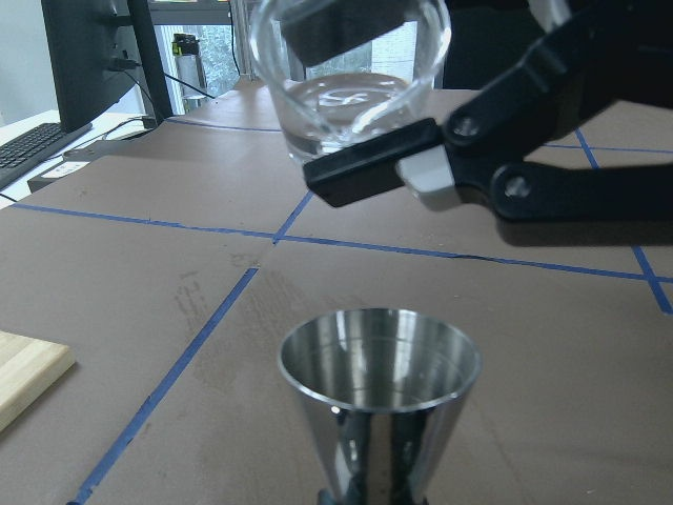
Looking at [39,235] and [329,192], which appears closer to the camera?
[329,192]

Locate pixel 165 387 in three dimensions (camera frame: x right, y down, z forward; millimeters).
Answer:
(-133, 102, 379)

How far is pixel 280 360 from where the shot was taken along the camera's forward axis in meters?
0.190

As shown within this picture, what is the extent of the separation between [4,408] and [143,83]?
95.8 centimetres

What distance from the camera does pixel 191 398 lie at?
0.368 metres

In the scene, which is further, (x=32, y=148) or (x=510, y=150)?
(x=32, y=148)

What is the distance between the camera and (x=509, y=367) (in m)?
0.387

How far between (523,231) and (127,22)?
1123mm

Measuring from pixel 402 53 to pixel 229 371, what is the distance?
308mm

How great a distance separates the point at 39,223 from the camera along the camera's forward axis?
0.628 metres

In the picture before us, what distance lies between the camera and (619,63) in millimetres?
110

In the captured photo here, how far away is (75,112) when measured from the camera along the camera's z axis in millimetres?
857

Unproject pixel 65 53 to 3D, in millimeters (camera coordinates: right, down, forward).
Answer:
(-454, -338, 814)

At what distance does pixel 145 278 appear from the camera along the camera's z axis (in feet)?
1.677

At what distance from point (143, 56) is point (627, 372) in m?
1.035

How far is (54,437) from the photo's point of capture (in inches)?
13.39

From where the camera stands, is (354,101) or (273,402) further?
(273,402)
